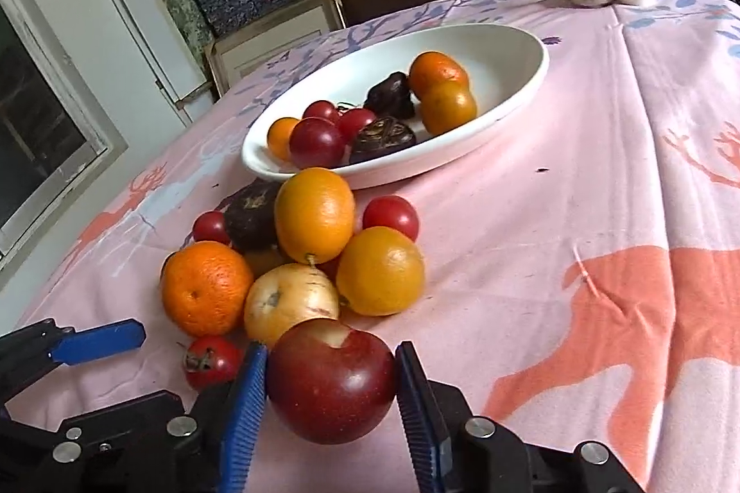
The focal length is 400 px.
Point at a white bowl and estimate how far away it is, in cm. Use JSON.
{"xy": [502, 60], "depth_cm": 28.3}
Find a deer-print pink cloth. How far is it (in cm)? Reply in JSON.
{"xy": [635, 262], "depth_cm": 12.5}
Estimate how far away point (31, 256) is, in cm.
99.0
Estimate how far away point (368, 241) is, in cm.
16.0
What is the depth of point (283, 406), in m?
0.110
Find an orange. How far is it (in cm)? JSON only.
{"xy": [206, 280], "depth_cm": 17.1}
